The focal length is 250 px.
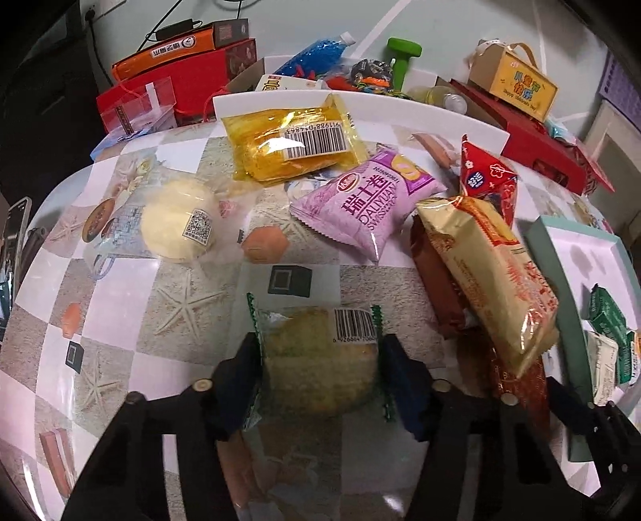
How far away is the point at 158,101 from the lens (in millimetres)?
282

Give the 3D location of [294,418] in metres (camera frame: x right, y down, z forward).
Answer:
(-0.012, 0.070, 0.105)

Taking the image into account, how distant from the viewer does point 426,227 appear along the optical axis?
0.381ft

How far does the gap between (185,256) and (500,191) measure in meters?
0.20

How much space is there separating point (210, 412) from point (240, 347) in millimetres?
36

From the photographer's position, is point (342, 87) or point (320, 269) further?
point (342, 87)

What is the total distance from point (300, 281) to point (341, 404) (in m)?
0.07

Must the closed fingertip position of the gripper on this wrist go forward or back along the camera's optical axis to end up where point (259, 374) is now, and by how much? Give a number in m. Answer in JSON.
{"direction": "back", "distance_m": 0.031}

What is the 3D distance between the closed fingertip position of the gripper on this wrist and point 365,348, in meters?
0.03

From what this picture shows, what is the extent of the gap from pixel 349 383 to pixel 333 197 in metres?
0.10

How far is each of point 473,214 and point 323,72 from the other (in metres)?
0.46

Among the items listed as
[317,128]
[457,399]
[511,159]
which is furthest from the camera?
[511,159]

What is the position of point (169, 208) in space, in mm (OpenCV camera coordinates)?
(-86, -39, 119)

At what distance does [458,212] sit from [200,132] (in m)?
0.24

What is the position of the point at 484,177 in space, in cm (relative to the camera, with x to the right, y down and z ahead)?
(12.7, -7.5, 14.7)

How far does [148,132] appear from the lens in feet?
0.82

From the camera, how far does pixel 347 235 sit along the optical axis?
137mm

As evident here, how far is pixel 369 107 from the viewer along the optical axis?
232 millimetres

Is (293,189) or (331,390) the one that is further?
(293,189)

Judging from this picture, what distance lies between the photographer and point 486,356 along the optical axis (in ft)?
0.40

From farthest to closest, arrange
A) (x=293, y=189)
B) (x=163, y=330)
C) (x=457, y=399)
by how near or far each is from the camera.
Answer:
(x=293, y=189) > (x=163, y=330) > (x=457, y=399)

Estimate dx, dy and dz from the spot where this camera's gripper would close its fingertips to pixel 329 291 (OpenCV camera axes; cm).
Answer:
(0.7, -2.6, 1.2)

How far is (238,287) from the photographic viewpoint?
0.14 meters

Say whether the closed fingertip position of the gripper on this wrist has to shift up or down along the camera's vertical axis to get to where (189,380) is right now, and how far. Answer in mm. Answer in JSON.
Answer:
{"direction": "down", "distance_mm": 21}

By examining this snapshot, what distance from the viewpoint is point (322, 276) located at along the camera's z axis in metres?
0.15

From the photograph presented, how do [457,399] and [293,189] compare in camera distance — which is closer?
[457,399]

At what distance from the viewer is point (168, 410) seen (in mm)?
63
